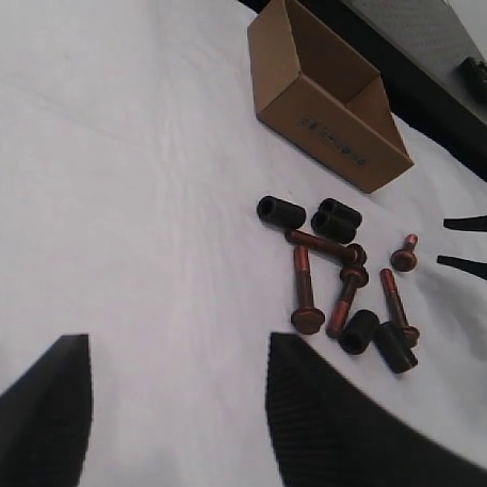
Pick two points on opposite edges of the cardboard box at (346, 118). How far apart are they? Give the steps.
True span ≈ 19.9 cm
Edges: (248, 34), (406, 169)
Span in pixels = sqrt((406 - 248)^2 + (169 - 34)^2) = 208 px
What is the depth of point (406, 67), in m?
0.68
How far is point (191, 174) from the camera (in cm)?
34.9
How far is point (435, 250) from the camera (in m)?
0.55
